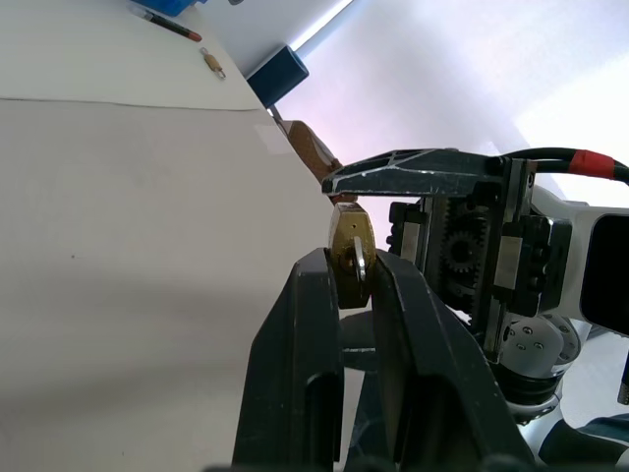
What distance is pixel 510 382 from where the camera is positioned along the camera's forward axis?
0.273 m

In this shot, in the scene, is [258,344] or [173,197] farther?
[173,197]

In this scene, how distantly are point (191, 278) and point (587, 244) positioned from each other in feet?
0.859

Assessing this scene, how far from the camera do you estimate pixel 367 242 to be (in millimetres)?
99

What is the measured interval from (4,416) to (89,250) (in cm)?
10.7

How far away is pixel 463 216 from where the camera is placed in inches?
5.78

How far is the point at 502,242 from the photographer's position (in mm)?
137

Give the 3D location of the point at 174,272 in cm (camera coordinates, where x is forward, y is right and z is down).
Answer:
(29.7, -10.8, 2.8)

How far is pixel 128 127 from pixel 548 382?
0.400 metres

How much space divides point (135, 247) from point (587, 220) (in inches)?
10.60

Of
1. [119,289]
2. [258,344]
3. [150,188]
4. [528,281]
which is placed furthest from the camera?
[150,188]

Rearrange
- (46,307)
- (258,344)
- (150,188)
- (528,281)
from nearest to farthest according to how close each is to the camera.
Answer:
(258,344) < (528,281) < (46,307) < (150,188)

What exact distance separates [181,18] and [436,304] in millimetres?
692

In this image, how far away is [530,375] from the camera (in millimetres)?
265

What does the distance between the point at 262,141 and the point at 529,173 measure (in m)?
0.510

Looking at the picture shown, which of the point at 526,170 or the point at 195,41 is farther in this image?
the point at 195,41

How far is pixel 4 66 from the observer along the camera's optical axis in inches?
10.62

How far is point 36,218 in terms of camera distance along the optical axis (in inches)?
9.01

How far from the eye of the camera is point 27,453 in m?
0.166

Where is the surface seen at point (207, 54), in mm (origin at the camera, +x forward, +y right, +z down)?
(611, -169, -291)

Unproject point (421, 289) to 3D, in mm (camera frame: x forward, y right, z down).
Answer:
(79, 22, 11)

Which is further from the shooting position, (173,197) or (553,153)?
(173,197)

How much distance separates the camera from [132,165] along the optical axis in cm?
32.6
